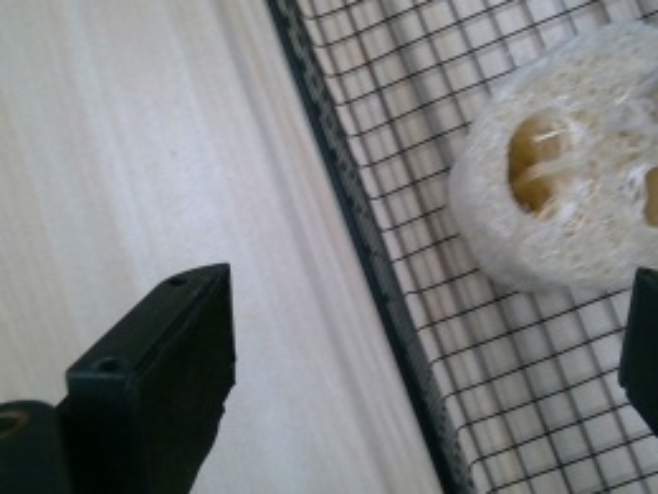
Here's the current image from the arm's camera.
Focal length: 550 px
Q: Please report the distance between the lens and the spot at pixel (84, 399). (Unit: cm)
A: 6.6 cm
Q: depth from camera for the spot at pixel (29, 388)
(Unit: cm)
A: 24.0 cm
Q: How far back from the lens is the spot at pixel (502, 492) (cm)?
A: 19.8 cm
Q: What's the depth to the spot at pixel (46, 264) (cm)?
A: 24.3 cm
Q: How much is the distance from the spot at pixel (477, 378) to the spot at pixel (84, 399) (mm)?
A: 164 mm
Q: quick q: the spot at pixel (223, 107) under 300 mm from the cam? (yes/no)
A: yes
